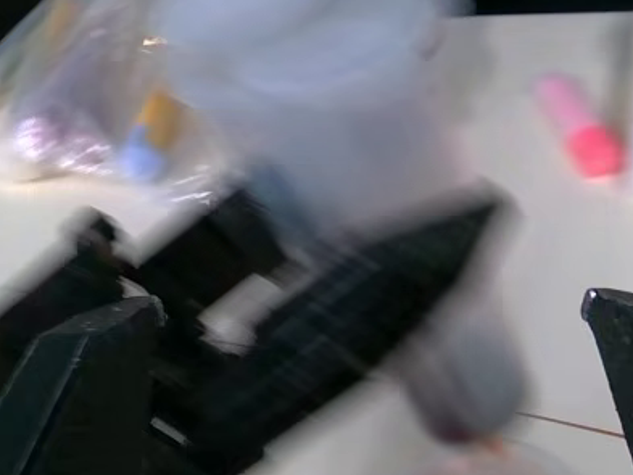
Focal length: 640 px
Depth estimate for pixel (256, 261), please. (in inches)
5.6 inches
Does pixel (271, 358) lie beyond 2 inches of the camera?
yes
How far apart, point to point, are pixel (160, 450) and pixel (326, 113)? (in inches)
2.8 inches
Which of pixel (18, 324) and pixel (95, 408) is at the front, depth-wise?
pixel (95, 408)
